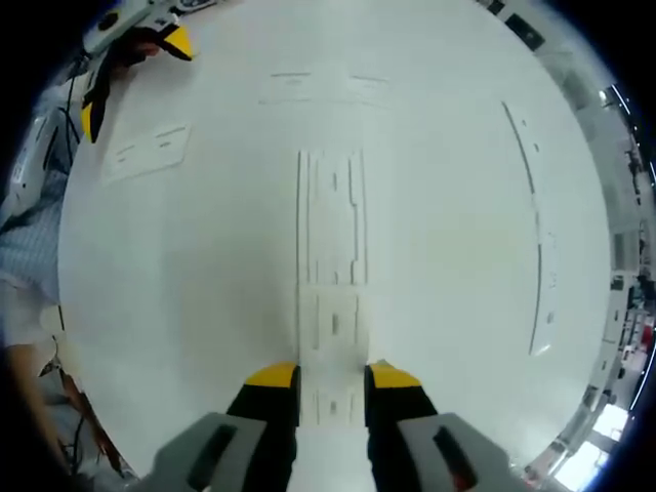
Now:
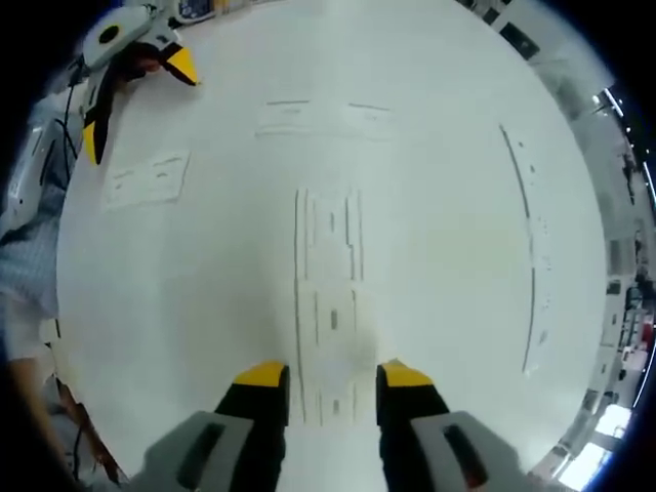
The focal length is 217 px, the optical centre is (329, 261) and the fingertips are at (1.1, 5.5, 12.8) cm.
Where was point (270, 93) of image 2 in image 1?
[271, 66]
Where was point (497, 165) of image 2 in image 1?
[499, 141]
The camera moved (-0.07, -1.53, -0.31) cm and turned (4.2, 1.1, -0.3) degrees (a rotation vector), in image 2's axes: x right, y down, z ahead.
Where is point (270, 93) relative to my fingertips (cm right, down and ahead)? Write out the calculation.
In image 1: (271, 66)
Lens distortion: too large to triangulate
Depth by eye ≈ 13.4 cm
Right of the camera ≈ -4.9 cm
Down from the camera ≈ -13.9 cm
Offset = (right, down, depth) - fingertips = (-4.9, -13.9, 13.4) - (1.1, 5.5, 12.8) = (-6.0, -19.4, 0.6) cm
Between the fingers? no
